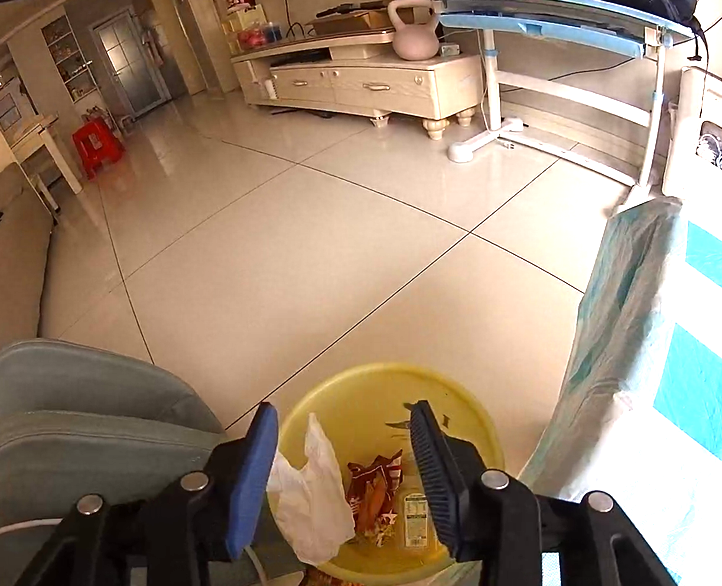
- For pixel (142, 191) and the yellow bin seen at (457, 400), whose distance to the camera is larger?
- Pixel (142, 191)
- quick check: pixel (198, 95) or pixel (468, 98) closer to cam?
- Pixel (468, 98)
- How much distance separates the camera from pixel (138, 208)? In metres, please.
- 1.5 metres
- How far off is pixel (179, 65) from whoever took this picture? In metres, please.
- 3.4 metres
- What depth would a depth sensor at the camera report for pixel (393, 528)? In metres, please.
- 0.4 metres
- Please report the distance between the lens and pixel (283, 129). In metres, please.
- 1.7 metres
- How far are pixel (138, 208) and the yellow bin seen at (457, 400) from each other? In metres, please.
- 1.7 metres
